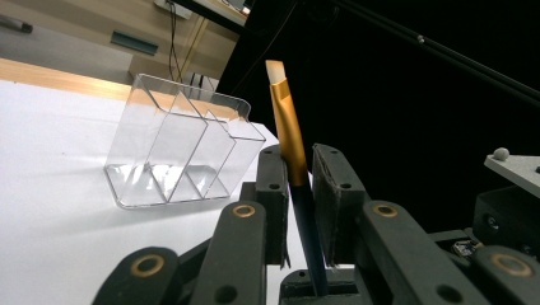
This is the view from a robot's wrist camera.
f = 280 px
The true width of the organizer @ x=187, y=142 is 5.1 inches.
